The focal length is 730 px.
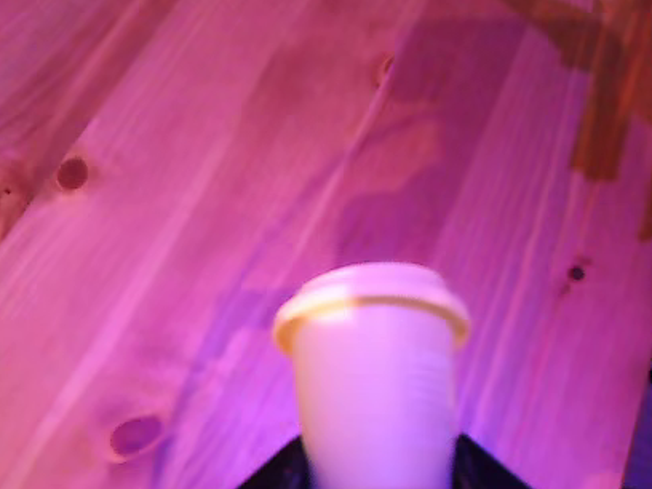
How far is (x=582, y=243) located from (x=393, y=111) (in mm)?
89

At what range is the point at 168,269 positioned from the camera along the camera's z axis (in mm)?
252

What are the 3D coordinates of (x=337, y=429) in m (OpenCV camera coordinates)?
(0.002, 0.029, 0.112)

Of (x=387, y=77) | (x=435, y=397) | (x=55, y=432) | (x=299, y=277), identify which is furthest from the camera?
(x=387, y=77)

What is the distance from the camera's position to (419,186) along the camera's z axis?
0.275 meters

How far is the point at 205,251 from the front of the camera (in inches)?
10.08

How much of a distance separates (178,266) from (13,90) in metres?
0.097

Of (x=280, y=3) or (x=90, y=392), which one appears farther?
(x=280, y=3)

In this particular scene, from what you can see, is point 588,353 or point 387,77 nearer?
point 588,353

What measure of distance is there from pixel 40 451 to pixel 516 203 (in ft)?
0.608

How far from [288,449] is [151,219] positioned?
15.4cm

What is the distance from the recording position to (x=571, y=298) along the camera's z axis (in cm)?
25.8

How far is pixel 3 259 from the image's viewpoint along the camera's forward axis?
249mm

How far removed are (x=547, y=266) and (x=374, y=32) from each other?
0.122 meters

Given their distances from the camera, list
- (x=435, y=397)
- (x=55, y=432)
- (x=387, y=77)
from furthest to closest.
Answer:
1. (x=387, y=77)
2. (x=55, y=432)
3. (x=435, y=397)

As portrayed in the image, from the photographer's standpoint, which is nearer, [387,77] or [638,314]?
[638,314]

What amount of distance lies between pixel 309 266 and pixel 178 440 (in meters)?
0.074

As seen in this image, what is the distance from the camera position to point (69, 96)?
281 millimetres

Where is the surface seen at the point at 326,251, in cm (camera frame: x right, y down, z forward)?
(0.0, 0.3, 25.9)

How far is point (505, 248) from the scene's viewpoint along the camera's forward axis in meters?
0.265

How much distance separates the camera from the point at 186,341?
0.789 ft

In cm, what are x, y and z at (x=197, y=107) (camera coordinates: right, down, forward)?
(-4.9, -5.2, 28.4)

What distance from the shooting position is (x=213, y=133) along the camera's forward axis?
0.279 m
